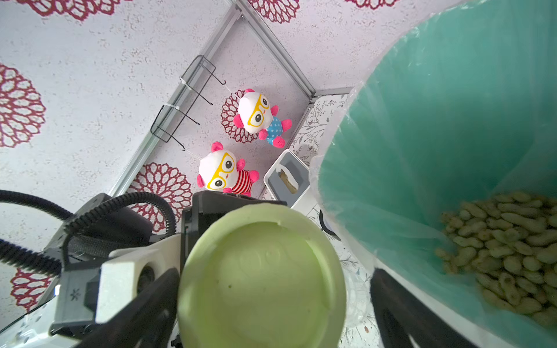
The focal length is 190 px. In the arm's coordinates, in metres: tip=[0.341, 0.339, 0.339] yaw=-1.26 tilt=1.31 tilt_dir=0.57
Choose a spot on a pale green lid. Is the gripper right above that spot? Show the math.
Pale green lid: at (262, 277)
Where the gripper would land: (277, 281)
Error right in the picture ≈ 0.002 m
Error up in the picture ≈ -0.001 m
Picture right, in the arm's axes = (cos(yaw), sin(yaw)) = (cos(-1.26), sin(-1.26)) = (0.306, -0.952)
Picture up, in the arm's axes = (-sin(yaw), cos(yaw)) = (0.952, 0.306)
Move = error right × picture right + error up × picture up = 0.002 × (0.306, -0.952) + (-0.001) × (0.952, 0.306) = (0.000, -0.002) m
Goal = tip + move = (0.341, 0.339) + (0.000, -0.002) = (0.341, 0.337) m
Length of the move = √(0.000² + (-0.002)²) = 0.002 m
Lined up (within 0.02 m)? 0.002 < 0.02, so yes
